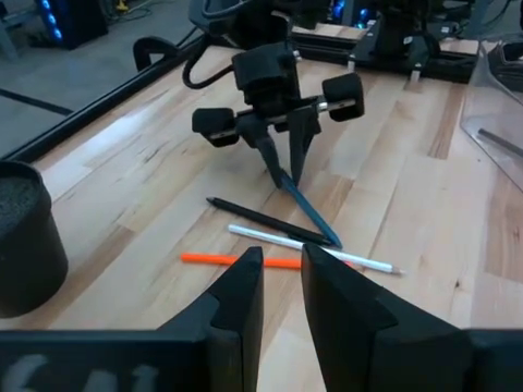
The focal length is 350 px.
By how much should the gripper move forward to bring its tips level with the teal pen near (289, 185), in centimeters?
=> Still 28.9 cm.
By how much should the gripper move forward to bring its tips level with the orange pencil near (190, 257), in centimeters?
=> Still 20.7 cm.
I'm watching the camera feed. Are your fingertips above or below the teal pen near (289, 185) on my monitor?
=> The fingertips appear below the teal pen near (289, 185) in the photo.
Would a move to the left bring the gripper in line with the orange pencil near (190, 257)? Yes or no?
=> yes
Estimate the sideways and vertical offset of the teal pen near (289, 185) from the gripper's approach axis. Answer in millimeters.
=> To line the gripper up with the teal pen near (289, 185) in its own frame, it should move 36 mm to the right and 68 mm down.
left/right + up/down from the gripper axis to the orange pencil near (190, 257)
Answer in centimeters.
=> You'd move 6.7 cm to the left and 11.5 cm down.
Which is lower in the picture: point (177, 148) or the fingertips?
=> The fingertips are lower in the picture.
